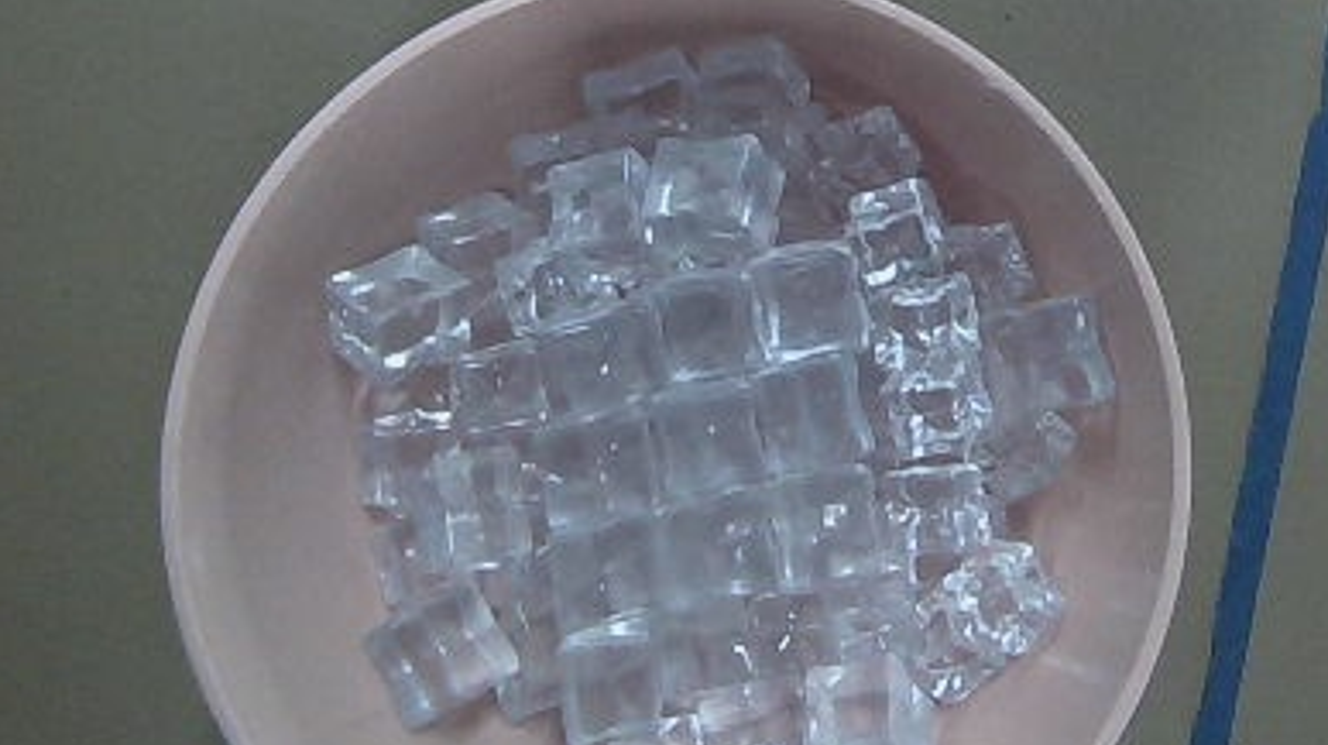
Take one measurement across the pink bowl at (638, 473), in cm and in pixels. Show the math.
Actual span ≈ 20.1 cm
Edges: (162, 473), (1185, 473)
Span in the image = 1185 - 162 = 1023 px
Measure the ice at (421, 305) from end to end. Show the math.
Actual span ≈ 3.1 cm
Edges: (334, 338), (469, 288)
Span in the image = √((469 - 334)² + (338 - 288)²) = 144 px
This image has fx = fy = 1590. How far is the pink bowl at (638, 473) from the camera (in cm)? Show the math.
Distance from the camera = focal length × actual span / span in the image = 1590 × 20.1 / 1023 = 31.2 cm
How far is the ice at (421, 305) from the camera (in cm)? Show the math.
Distance from the camera = focal length × actual span / span in the image = 1590 × 3.1 / 144 = 34.2 cm
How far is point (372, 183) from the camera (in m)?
0.344
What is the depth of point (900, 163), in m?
0.368
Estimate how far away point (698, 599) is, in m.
0.351
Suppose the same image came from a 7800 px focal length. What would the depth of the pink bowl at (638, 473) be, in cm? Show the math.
Distance from the camera = focal length × actual span / span in the image = 7800 × 20.1 / 1023 = 153.3 cm
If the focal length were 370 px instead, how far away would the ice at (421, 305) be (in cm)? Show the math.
Distance from the camera = focal length × actual span / span in the image = 370 × 3.1 / 144 = 8.0 cm
